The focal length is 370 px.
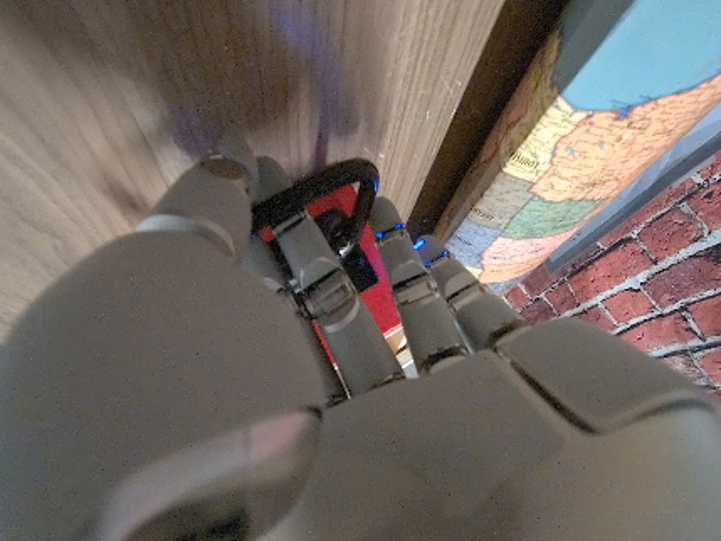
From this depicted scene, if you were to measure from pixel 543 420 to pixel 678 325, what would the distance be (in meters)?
0.806

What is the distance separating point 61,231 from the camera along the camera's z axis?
6.18 inches

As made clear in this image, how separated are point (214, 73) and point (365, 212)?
7.2 cm

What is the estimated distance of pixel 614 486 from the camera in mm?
48

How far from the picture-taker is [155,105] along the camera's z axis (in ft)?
0.444

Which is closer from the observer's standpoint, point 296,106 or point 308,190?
point 308,190

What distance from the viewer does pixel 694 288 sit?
0.595m

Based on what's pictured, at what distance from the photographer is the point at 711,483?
0.047m

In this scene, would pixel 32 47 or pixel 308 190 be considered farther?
pixel 308 190

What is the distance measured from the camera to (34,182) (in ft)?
0.442

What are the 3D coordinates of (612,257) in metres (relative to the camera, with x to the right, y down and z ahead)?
(0.496, -0.022, 0.707)

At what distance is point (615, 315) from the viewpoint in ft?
2.472

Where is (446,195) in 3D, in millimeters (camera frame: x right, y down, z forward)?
(86, -67, 368)

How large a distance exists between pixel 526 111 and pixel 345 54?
94mm

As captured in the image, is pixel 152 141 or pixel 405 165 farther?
pixel 405 165

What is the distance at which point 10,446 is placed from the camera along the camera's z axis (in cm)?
4.2

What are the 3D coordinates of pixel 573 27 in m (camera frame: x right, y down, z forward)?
(0.092, -0.095, 0.160)

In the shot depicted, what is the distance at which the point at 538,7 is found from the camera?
20.1cm

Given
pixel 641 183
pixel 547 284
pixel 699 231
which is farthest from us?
pixel 547 284

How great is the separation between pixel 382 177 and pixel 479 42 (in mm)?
96

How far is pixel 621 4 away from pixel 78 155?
197mm

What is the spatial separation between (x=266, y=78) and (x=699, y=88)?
0.177 metres

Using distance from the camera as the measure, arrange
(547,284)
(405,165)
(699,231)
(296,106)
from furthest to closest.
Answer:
(547,284) > (699,231) > (405,165) > (296,106)
